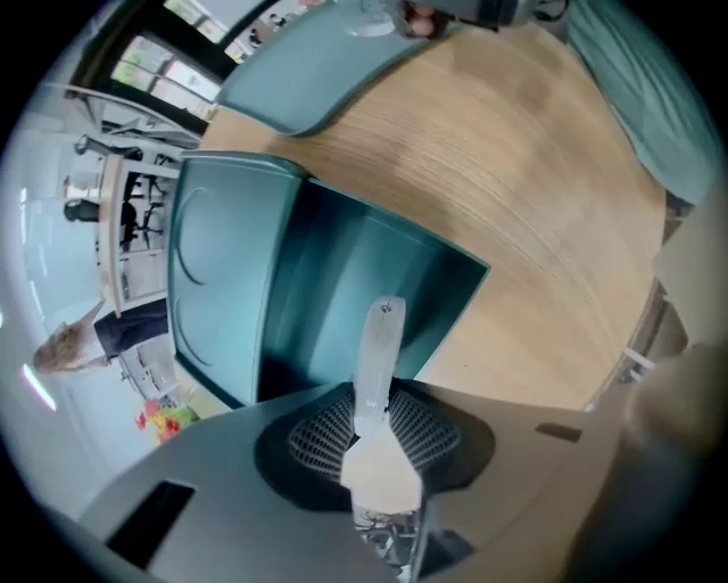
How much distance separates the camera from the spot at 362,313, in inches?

That's 6.9 in.

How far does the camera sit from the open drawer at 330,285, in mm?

Roughly 175 mm from the viewpoint.

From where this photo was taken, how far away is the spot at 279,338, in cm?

I'd estimate 19.5 cm.

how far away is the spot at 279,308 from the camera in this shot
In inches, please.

6.2 in or so.

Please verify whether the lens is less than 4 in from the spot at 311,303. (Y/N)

N

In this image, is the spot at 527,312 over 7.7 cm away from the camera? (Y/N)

Y

